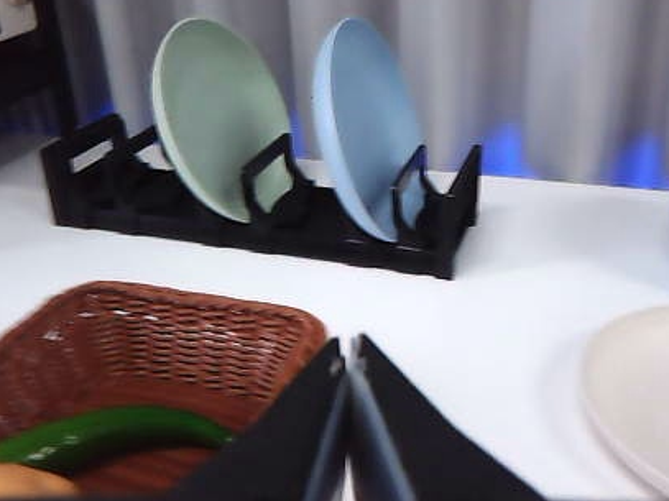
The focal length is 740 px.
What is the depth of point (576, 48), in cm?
74.6
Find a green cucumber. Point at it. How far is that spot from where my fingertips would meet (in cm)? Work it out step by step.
Where the fingertips would meet: pixel (356, 390), depth: about 12.3 cm
Green cucumber: pixel (99, 434), depth: about 41.1 cm
Forward = object depth - fingertip depth = 41.1 - 12.3 = 28.8 cm
Right of the fingertips: about -14.0 cm
Down from the fingertips: about 9.3 cm
Distance = sqrt(forward^2 + right^2 + down^2) = sqrt(28.8^2 + (-14.0)^2 + 9.3^2) = 33.3 cm
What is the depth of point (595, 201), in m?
0.764
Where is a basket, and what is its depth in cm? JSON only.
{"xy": [125, 339], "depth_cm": 50.2}
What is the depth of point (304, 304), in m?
0.601
